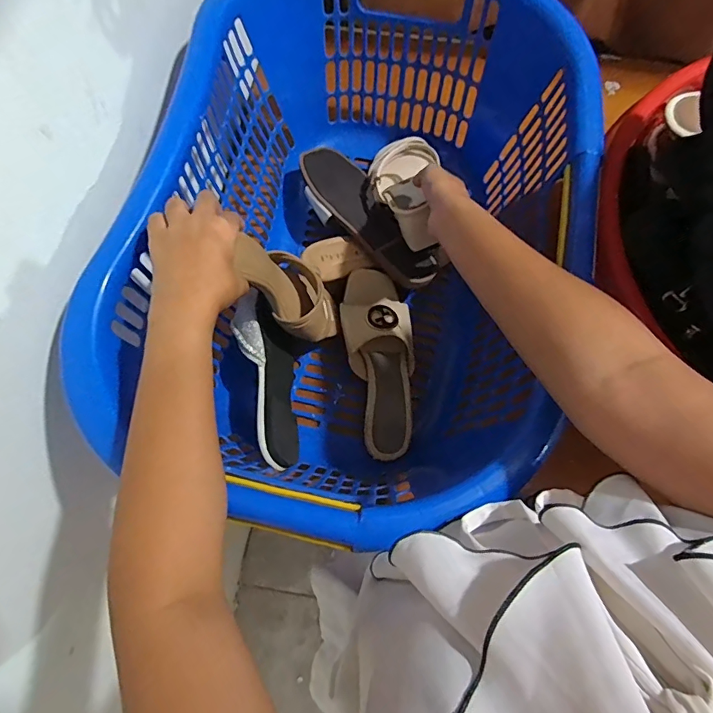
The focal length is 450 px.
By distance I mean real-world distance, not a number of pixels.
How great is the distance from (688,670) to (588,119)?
0.43m

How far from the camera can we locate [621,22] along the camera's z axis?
0.72 m

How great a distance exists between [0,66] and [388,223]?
38.7 cm

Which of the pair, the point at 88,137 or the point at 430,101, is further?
the point at 430,101

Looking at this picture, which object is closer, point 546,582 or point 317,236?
point 546,582

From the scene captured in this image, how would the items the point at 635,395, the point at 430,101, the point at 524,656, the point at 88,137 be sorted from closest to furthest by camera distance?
the point at 524,656, the point at 635,395, the point at 88,137, the point at 430,101

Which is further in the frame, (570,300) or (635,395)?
(570,300)

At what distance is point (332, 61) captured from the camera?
597 millimetres

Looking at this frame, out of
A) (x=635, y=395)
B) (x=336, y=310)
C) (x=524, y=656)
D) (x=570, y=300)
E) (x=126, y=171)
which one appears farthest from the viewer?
(x=336, y=310)

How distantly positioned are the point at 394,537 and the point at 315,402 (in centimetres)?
27.9

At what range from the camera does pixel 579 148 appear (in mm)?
414

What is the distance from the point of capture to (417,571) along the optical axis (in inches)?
9.64

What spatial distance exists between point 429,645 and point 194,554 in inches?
5.85

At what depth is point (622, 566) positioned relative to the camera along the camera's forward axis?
0.690 feet

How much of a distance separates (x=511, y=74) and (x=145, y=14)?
1.378 feet

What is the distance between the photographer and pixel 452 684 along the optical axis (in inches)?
7.70

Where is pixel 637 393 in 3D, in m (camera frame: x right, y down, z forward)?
(0.160, 0.021, 0.257)

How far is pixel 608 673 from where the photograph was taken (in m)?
0.17

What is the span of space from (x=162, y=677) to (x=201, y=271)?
0.815 ft

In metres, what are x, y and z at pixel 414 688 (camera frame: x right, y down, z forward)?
(0.026, 0.148, 0.203)

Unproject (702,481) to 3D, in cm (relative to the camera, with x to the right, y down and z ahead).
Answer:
(17.6, 6.4, 22.9)

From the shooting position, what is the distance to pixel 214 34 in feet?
1.52

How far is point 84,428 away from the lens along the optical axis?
34.5 cm
